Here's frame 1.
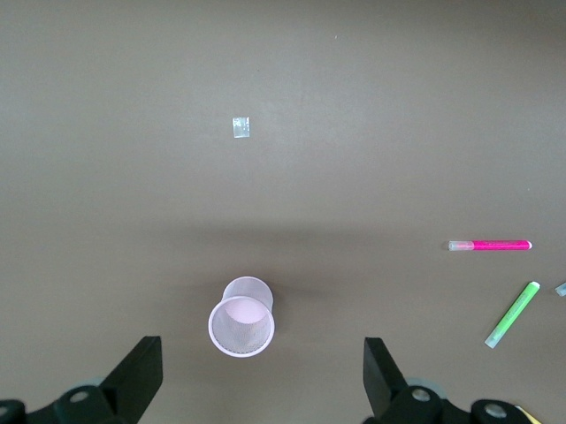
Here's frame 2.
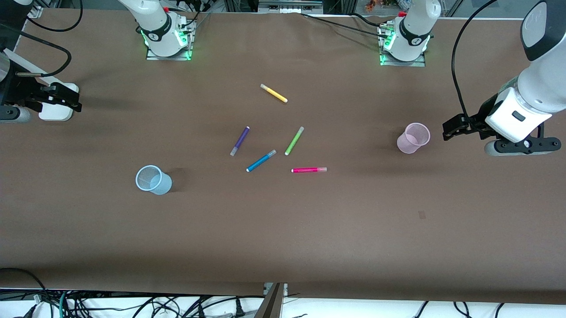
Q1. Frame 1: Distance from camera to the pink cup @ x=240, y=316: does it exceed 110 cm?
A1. no

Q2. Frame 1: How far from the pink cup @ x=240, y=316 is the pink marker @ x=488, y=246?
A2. 41.6 cm

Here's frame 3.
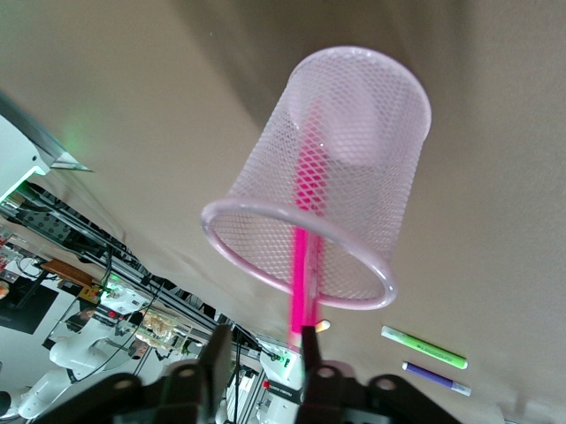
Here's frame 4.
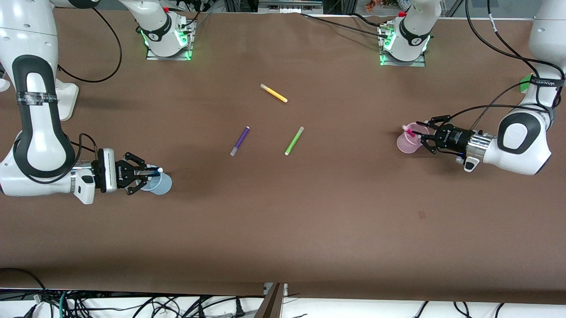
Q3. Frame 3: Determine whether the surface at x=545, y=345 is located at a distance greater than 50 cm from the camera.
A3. no

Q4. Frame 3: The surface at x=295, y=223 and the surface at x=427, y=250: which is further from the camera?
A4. the surface at x=427, y=250

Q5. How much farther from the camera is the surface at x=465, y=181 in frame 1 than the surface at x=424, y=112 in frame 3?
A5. 37.2 cm

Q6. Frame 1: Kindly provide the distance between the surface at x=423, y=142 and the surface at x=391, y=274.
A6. 21.5 cm

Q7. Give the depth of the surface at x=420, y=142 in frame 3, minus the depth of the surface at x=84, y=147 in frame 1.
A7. -36.0 cm

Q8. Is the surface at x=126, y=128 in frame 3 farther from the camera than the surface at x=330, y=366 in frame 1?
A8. no

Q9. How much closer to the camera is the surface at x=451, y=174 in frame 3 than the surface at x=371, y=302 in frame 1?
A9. 36.4 cm

